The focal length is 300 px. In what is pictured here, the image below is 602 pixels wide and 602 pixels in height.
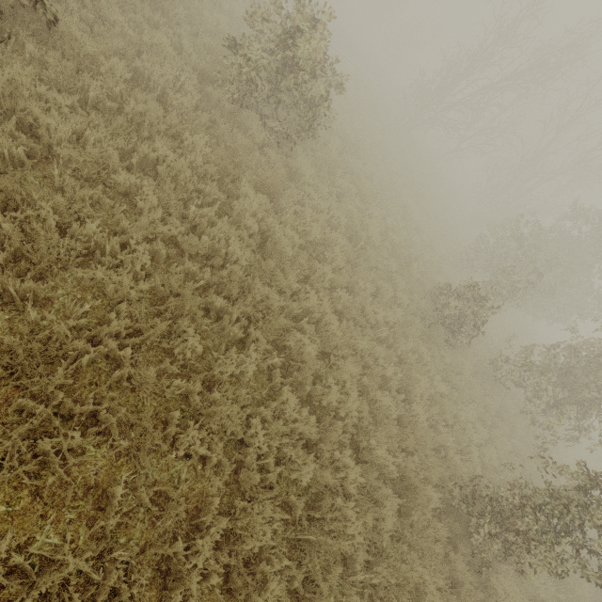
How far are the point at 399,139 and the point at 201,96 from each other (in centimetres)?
1829

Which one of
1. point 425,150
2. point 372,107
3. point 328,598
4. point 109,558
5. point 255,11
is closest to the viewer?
point 109,558

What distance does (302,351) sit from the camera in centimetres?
540

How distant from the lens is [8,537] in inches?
92.5

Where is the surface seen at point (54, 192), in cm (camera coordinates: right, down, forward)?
(-325, -143, 396)

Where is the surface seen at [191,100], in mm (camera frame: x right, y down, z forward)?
(-2236, -4097, 6141)

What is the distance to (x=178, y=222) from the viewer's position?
4.88 meters

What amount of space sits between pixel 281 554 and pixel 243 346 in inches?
110

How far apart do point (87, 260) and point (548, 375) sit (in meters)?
12.5

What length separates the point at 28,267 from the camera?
346cm

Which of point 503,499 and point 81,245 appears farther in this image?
point 503,499

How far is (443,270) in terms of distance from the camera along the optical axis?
1435 cm

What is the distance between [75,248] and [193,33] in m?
8.14

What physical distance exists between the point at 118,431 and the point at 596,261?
2272 centimetres

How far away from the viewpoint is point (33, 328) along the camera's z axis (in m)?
3.26

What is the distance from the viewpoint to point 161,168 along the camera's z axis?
5.16 metres

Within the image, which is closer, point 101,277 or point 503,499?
point 101,277

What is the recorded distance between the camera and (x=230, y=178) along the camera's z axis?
6.40 m

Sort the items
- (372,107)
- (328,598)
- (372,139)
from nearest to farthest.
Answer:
(328,598), (372,139), (372,107)

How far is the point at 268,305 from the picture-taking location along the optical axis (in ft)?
17.0

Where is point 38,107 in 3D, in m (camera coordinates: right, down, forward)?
(-3.63, -2.67, 4.16)

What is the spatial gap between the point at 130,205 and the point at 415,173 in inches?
770

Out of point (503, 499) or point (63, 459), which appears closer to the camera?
point (63, 459)
